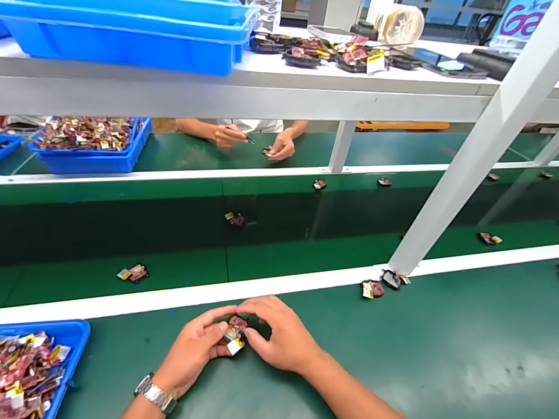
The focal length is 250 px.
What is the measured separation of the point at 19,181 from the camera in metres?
0.71

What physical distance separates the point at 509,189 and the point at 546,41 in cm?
107.9

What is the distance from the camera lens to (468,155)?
399mm

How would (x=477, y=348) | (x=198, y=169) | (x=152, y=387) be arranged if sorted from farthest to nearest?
(x=198, y=169) > (x=477, y=348) > (x=152, y=387)

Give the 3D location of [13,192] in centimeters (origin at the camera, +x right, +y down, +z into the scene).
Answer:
(-84.5, -5.4, 79.8)

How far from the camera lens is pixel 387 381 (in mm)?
443

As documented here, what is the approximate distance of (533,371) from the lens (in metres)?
0.45

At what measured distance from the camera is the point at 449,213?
1.509 feet

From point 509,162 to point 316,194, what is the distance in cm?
97.9

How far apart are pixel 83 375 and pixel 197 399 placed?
0.18 metres

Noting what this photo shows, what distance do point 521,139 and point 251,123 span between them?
160.5 centimetres

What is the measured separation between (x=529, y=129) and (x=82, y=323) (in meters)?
2.11

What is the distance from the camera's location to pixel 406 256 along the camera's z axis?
55.9 cm

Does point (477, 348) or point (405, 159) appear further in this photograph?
point (405, 159)

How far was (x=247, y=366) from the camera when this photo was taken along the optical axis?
1.390 ft

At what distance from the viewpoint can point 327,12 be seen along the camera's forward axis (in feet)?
7.03

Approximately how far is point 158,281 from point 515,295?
0.79m

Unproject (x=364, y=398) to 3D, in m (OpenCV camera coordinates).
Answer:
(0.119, 0.263, 0.350)

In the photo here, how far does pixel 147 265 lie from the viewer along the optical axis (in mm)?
542

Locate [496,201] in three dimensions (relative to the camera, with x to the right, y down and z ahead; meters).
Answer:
(1.005, -0.035, 1.165)

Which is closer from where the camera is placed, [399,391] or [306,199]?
[399,391]

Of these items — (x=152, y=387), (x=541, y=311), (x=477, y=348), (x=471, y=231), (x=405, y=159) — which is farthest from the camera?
(x=405, y=159)

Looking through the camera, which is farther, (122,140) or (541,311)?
(122,140)
